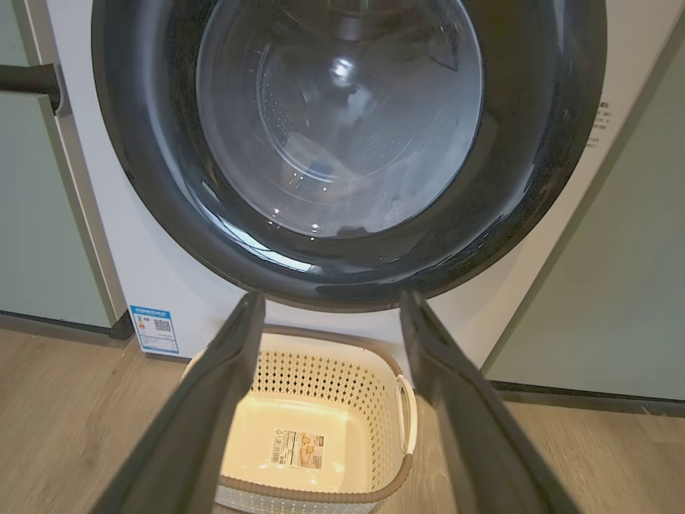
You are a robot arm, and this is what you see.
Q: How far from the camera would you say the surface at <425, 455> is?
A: 22.0 inches
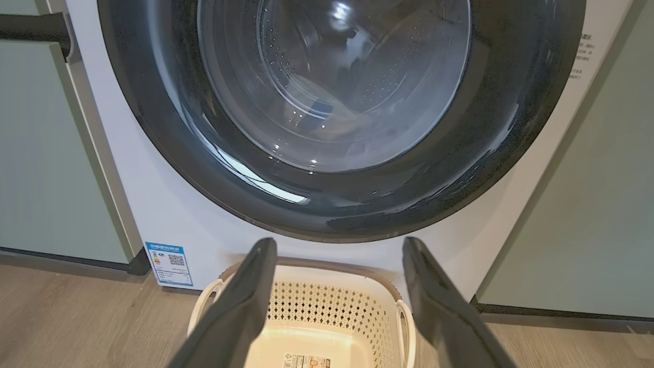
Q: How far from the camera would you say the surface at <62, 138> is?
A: 17.7 inches
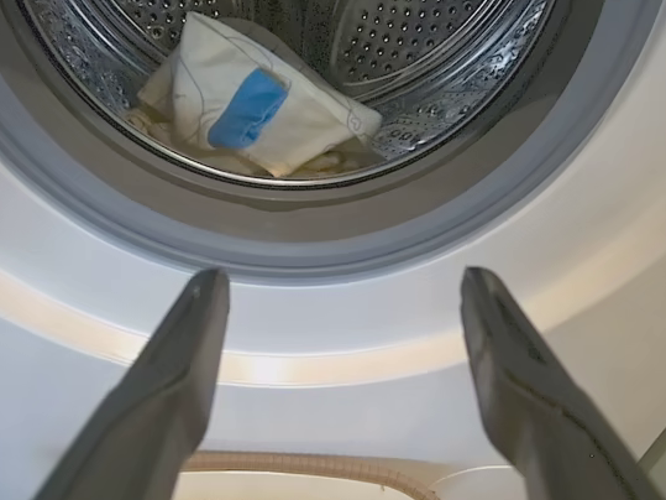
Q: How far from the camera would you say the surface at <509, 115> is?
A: 12.2 inches
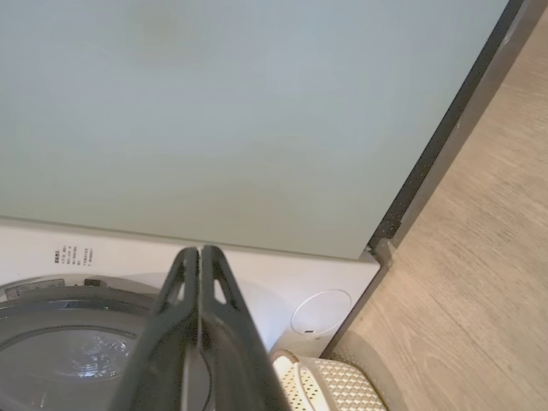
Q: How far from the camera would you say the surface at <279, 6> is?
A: 13.9 inches
